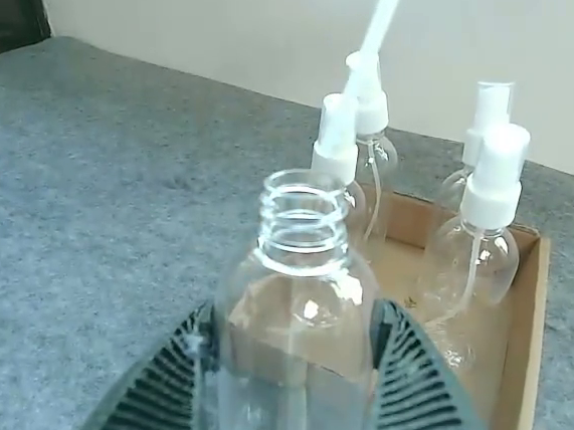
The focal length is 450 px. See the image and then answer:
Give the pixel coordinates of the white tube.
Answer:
(383, 14)

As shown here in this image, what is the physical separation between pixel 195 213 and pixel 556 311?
0.276 metres

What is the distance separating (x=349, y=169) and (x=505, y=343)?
0.501 feet

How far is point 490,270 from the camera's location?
0.678 ft

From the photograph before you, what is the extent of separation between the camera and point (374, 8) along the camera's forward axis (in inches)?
17.59

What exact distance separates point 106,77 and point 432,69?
0.401 metres

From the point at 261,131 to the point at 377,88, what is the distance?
10.04 inches

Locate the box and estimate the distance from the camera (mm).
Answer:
(529, 336), 233 mm

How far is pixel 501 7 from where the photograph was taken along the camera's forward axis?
390 millimetres

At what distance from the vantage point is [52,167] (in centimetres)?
43.0

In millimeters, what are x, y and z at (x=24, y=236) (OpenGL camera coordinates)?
(-197, -16, -353)

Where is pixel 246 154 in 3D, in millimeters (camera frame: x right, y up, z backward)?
(-39, 60, -450)

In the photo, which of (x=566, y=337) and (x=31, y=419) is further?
(x=566, y=337)

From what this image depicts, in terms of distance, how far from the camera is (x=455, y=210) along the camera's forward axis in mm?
243

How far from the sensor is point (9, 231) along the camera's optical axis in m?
0.358

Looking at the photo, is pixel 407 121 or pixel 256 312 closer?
pixel 256 312

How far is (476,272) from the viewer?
0.211m

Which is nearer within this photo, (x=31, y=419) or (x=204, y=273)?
(x=31, y=419)

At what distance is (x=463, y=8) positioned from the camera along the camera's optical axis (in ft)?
1.331
